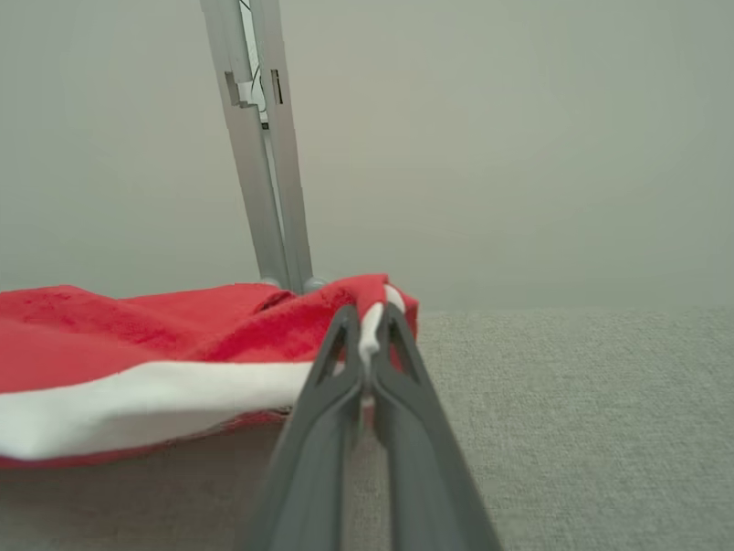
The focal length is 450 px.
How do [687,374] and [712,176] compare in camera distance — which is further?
[712,176]

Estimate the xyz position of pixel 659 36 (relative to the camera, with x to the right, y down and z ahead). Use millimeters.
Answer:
(292, -239, 453)

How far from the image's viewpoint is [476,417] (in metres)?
0.221

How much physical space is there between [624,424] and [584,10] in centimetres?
41.5

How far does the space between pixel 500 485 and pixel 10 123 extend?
2.212 ft

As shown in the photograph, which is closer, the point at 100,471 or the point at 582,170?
the point at 100,471

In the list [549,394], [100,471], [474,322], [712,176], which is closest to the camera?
[100,471]

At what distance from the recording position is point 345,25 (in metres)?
0.469

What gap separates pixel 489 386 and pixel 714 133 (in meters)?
0.453

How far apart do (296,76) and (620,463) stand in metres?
0.465

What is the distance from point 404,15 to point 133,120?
334 millimetres

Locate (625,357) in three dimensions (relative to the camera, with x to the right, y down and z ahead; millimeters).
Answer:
(148, 47, 261)

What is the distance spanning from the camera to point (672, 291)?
0.585m

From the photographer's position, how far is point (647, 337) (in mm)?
281

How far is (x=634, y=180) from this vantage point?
52.3 cm

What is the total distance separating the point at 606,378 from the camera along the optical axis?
9.61 inches

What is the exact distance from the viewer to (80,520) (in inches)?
6.93

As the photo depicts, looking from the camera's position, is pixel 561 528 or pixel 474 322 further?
pixel 474 322

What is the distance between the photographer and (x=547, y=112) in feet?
1.626

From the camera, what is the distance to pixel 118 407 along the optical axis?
0.102 meters

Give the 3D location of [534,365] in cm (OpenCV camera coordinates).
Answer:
(9.5, 5.1, 25.8)

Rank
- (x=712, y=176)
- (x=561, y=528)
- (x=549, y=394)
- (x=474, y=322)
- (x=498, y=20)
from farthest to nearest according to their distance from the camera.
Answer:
(x=712, y=176) > (x=498, y=20) > (x=474, y=322) > (x=549, y=394) > (x=561, y=528)

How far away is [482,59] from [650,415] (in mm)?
388
